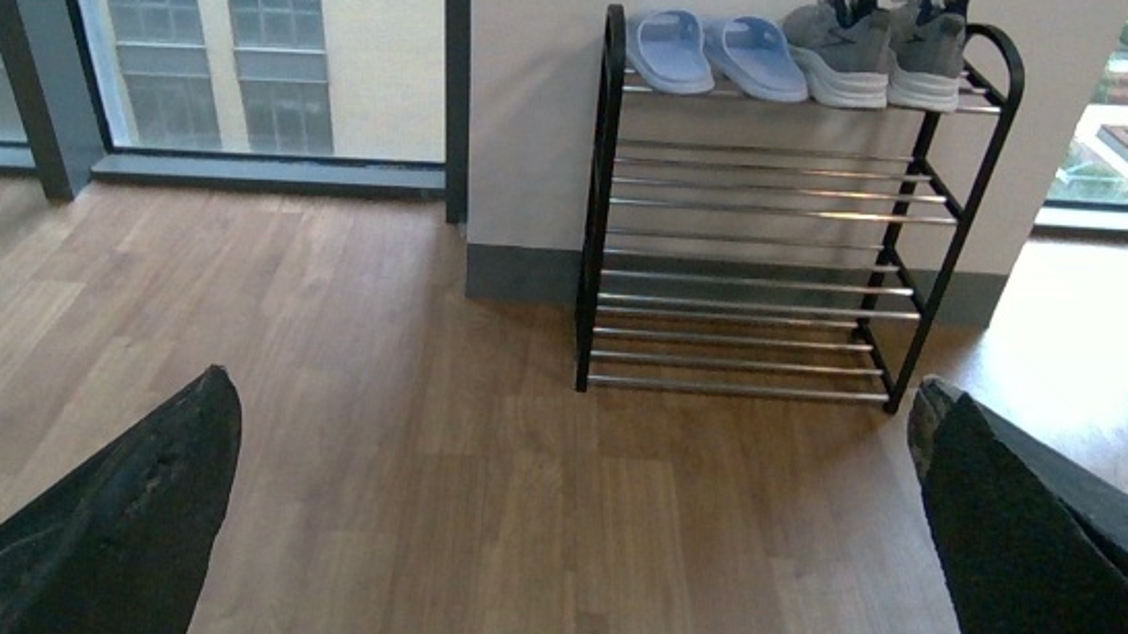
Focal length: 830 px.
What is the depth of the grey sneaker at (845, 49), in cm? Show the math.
Actual size ≈ 11.5 cm
Edges: (790, 49), (887, 49)
Size in the image = 887 − 790 = 97 px
Depth = focal length × actual size / size in the image = 830 × 11.5 / 97 = 98.4 cm
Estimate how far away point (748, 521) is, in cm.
99.6
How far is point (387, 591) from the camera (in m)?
0.927
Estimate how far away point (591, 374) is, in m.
1.202
